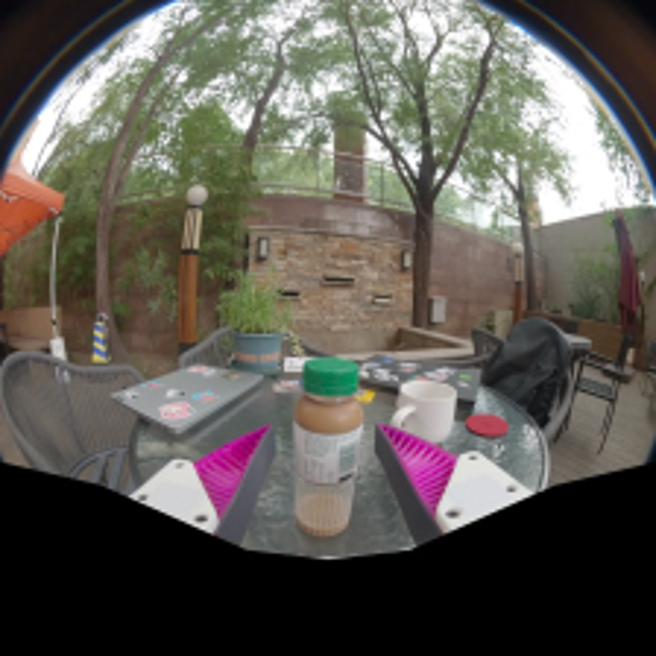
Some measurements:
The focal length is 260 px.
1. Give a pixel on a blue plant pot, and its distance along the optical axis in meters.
<259, 349>, 0.642 m
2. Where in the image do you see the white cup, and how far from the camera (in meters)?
<431, 408>, 0.317 m
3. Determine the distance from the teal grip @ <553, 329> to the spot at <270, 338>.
This photo doesn't show any teal grip.
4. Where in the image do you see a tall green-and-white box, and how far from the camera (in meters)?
I don't see any tall green-and-white box in this image.
